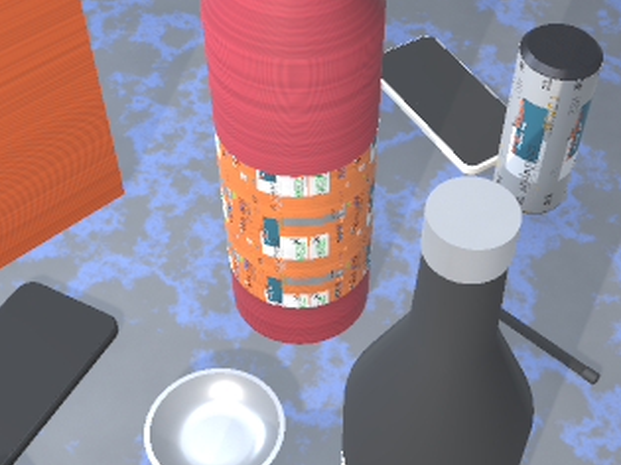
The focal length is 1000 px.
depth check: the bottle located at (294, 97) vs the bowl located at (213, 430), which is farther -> bowl
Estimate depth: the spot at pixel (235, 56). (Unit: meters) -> 0.46
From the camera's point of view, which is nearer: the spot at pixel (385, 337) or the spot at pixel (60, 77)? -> spot at pixel (385, 337)
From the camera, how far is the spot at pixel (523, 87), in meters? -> 0.62
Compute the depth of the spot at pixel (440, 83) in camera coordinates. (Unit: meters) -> 0.77
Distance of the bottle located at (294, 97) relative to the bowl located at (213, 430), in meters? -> 0.22
